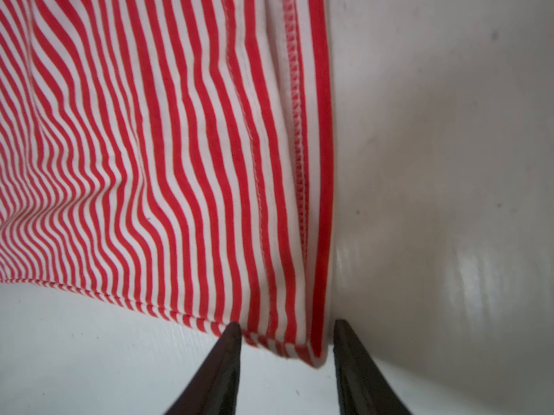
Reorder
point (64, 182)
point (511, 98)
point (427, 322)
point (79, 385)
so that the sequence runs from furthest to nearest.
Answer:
point (79, 385), point (64, 182), point (427, 322), point (511, 98)

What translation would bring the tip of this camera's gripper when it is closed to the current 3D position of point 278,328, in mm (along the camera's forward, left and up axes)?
(5, 2, 0)

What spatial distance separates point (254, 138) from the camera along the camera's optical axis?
90 mm

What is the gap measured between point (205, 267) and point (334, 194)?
7.1 cm

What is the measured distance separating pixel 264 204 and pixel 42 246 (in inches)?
6.88

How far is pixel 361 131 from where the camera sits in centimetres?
7.7

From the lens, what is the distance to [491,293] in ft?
0.23

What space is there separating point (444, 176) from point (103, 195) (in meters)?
0.16

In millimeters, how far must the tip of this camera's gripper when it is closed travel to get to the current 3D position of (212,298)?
42

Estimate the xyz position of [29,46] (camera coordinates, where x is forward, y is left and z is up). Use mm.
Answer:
(131, 134, 82)

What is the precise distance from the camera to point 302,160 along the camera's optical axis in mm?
85

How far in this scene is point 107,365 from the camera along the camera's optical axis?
0.574 ft

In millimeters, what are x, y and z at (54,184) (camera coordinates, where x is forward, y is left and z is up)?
(147, 135, 14)

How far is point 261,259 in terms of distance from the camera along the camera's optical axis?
0.10 metres

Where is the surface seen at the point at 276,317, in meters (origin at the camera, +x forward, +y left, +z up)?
(0.100, 0.000, -0.044)

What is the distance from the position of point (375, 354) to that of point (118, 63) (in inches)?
6.41

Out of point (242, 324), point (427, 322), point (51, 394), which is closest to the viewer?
point (427, 322)

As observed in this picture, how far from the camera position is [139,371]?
16.0cm

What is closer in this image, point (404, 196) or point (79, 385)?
point (404, 196)

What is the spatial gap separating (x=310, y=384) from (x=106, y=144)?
0.486ft

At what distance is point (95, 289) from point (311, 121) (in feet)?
0.56

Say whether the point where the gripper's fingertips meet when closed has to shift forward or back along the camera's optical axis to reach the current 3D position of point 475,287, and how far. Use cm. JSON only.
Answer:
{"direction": "back", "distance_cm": 2.2}

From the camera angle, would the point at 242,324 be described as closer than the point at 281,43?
No

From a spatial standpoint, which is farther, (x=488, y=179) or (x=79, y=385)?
(x=79, y=385)

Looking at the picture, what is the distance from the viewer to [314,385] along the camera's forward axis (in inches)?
4.18

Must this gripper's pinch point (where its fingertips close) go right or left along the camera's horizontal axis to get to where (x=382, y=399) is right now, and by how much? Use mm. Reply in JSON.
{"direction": "right", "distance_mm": 24}

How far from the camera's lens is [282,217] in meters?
0.09
